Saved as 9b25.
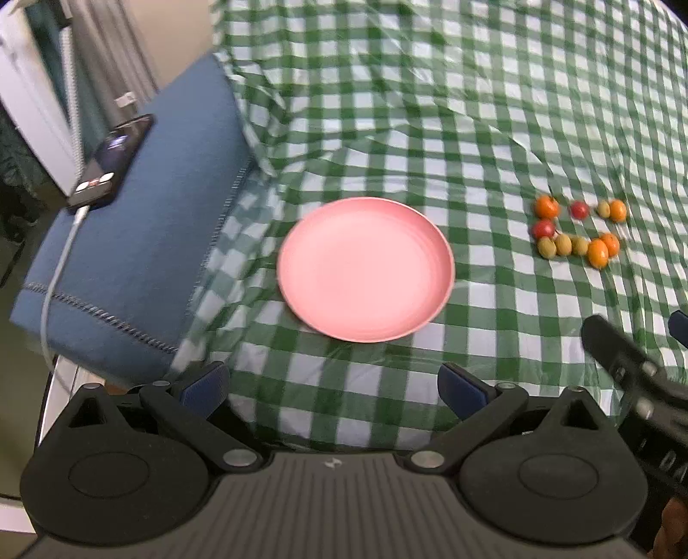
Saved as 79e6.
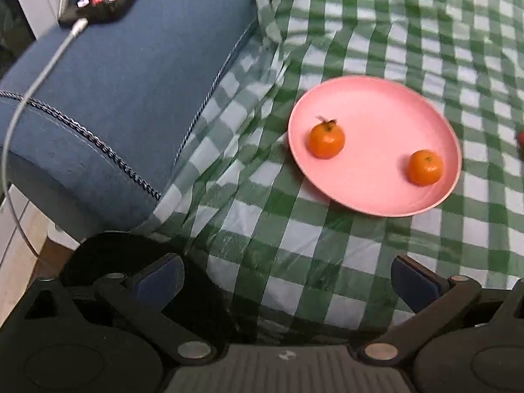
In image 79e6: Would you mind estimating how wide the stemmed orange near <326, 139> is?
39 millimetres

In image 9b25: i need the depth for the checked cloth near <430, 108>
493 millimetres

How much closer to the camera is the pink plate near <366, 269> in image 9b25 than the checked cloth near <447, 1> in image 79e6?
116 millimetres

